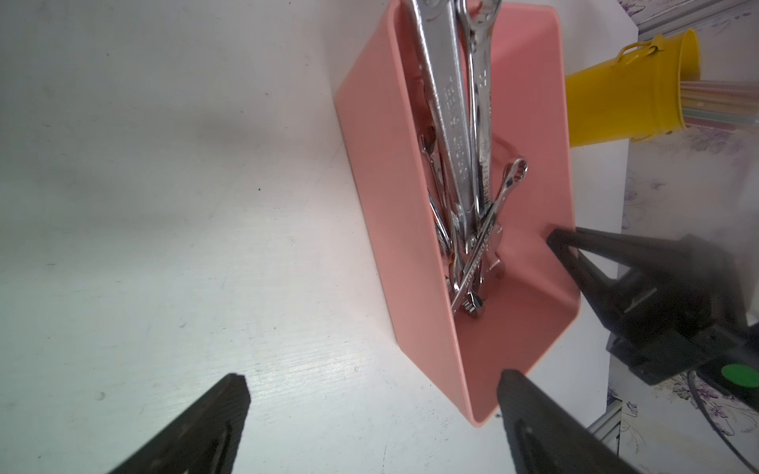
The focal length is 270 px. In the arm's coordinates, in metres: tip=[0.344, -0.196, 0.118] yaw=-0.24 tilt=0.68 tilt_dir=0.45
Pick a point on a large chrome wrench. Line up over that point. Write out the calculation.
Large chrome wrench: pixel (478, 27)
Spot straight below the gripper: (293, 303)
Offset right in the image ≈ 0.081 m
Offset up in the image ≈ 0.155 m
Image right, in the arm's axes = (cos(yaw), sin(yaw)) = (cos(-0.24), sin(-0.24)) = (0.971, -0.238)
Image up, in the arm's axes = (-sin(yaw), cos(yaw)) = (0.238, 0.971)
Move = offset right * image right + offset up * image up = 0.081 * (0.971, -0.238) + 0.155 * (0.238, 0.971) = (0.116, 0.131) m
Target = tip + move = (0.344, -0.196) + (0.116, 0.131) = (0.460, -0.065) m
Length of the move = sqrt(0.116^2 + 0.131^2) = 0.175 m
Lined up already (within 0.02 m)? 0.175 >= 0.02, so no
